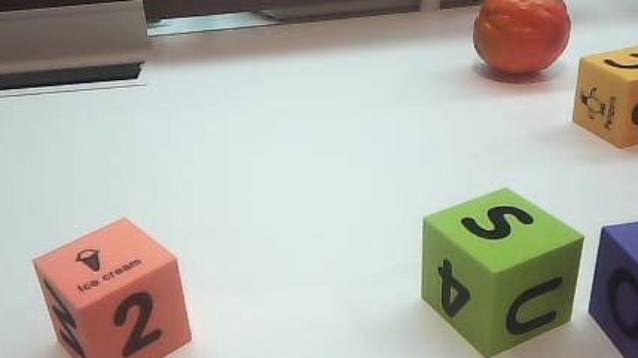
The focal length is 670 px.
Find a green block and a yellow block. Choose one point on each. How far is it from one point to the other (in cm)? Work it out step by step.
Green block: pixel (498, 271), depth ~ 28.7 cm
Yellow block: pixel (632, 97), depth ~ 44.8 cm
Difference in the image plane ~ 16.7 cm
Depth difference = 44.8 - 28.7 = 16.1 cm
Straight-line distance = sqrt(difference in the image plane**2 + depth difference**2) = sqrt(16.7**2 + 16.1**2) = 23.2 cm
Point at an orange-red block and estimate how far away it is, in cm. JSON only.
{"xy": [113, 305], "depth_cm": 29.8}
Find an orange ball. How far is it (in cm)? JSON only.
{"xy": [521, 30], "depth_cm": 54.6}
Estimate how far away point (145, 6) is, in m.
0.75
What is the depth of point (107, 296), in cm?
29.5
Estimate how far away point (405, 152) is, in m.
0.49
